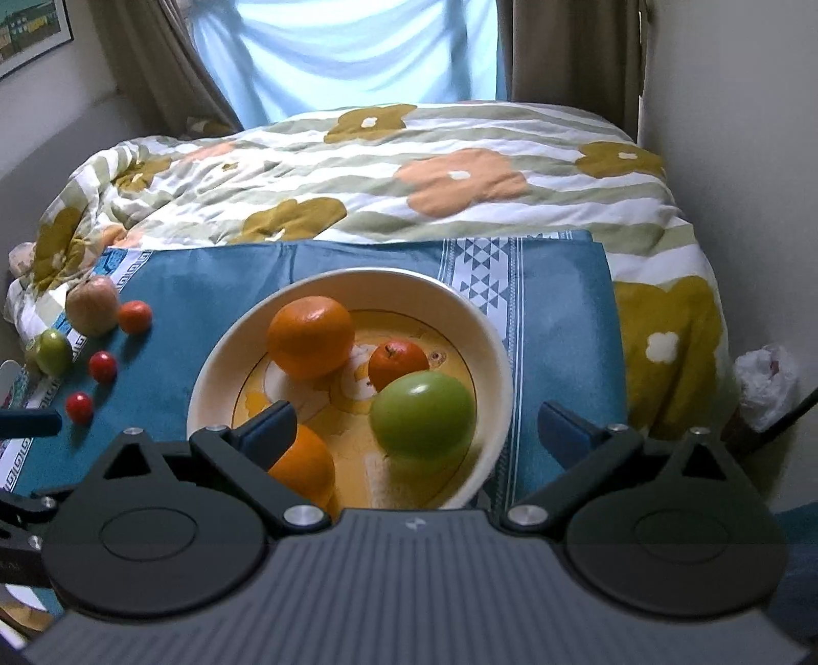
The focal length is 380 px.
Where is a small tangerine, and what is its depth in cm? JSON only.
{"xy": [398, 362], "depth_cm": 21.7}
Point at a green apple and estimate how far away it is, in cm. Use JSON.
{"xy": [424, 415], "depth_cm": 15.6}
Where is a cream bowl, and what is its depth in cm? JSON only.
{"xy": [479, 345], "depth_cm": 22.8}
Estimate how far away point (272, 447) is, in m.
0.107
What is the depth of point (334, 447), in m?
0.215
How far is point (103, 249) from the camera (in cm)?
84.7
